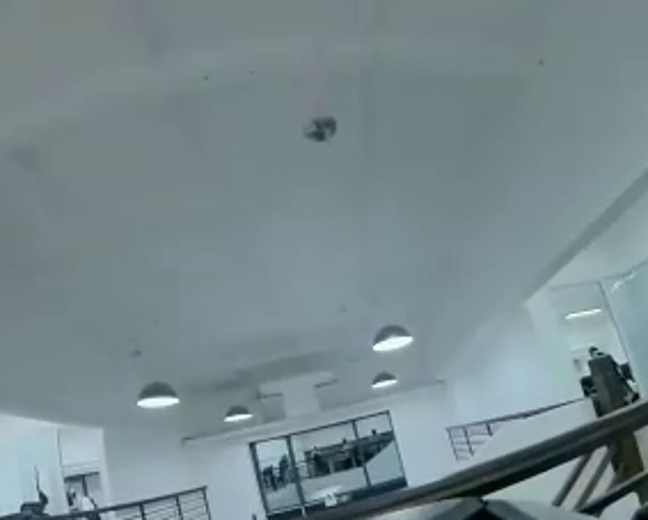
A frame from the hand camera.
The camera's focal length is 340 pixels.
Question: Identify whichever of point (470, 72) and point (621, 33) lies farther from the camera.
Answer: point (470, 72)

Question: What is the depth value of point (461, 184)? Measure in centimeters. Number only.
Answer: 345

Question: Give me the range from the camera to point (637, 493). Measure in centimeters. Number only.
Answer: 139

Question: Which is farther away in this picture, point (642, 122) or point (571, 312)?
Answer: point (571, 312)

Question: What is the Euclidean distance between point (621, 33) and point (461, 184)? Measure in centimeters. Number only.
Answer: 214

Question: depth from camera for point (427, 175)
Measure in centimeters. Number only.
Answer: 335

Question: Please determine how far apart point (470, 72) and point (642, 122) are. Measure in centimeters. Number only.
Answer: 144

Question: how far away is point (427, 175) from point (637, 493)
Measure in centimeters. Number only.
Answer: 341

